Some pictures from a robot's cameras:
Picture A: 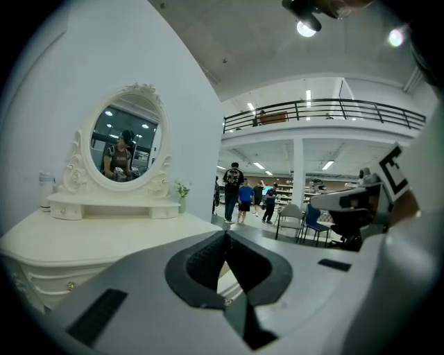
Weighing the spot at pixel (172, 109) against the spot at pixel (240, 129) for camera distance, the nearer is the spot at pixel (172, 109).
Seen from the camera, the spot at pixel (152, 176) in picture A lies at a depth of 0.60 m.
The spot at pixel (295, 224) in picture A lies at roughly 1.63 m from the camera.
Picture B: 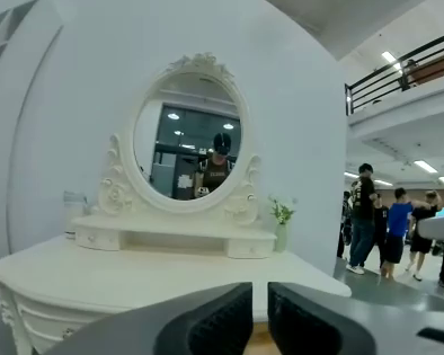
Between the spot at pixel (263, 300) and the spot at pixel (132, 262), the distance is 0.39 m.
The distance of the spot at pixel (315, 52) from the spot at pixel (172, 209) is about 1.28 m.
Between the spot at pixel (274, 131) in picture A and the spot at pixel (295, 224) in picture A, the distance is 2.37 m.
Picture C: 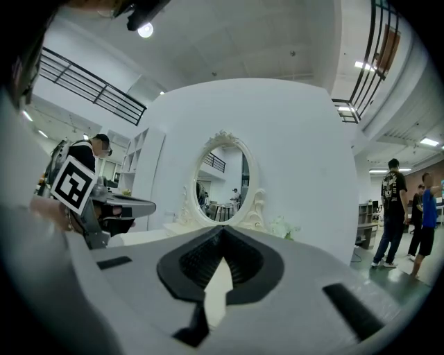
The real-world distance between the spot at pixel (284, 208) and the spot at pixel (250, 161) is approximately 0.34 m.
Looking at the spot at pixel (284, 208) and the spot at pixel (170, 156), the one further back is the spot at pixel (170, 156).
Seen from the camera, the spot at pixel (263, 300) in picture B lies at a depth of 0.30 m.
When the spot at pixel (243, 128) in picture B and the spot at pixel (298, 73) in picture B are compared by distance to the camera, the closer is the spot at pixel (243, 128) in picture B.
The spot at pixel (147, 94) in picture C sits 2.98 m from the camera.
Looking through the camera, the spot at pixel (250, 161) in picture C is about 0.63 m away.
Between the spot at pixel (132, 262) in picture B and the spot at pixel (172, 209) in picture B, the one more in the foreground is the spot at pixel (132, 262) in picture B.
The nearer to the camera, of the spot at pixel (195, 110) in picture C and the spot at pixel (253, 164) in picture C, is the spot at pixel (253, 164) in picture C.
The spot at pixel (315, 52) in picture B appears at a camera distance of 0.91 m.
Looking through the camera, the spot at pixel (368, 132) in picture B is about 2.29 m away.
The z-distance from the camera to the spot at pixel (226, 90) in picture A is 3.95 m.
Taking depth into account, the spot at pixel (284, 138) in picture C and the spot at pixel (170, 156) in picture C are 1.14 m apart.
